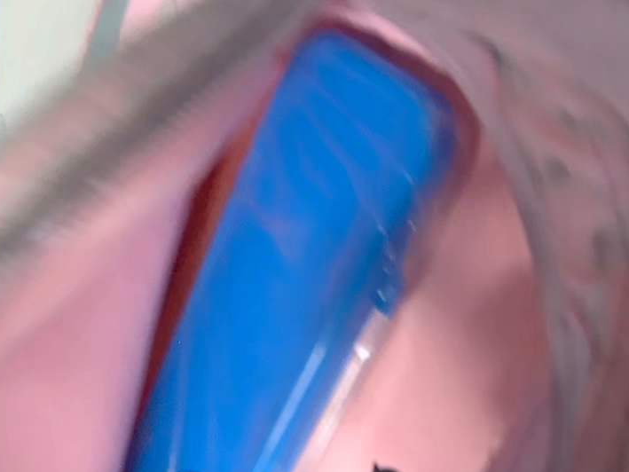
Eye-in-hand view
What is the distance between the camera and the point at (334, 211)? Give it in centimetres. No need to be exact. 14 centimetres.
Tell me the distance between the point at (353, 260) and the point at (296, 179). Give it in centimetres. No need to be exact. 2 centimetres.
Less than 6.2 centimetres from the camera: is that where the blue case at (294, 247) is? No.
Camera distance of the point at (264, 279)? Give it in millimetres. 151 millimetres.
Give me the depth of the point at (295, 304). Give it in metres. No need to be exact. 0.15 metres.
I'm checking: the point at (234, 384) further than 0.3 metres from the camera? No.
